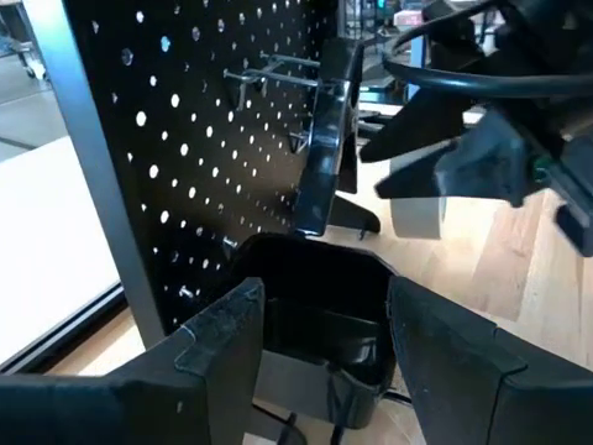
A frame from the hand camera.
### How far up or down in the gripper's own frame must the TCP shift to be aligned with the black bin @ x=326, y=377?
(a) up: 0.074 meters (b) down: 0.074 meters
(b)

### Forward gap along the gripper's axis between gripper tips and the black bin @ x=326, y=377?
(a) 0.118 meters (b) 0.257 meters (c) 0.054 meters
(c)

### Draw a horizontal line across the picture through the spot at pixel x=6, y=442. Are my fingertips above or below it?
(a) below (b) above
(b)

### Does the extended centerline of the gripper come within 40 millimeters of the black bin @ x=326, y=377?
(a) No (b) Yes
(a)

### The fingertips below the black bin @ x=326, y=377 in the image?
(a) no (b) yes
(a)

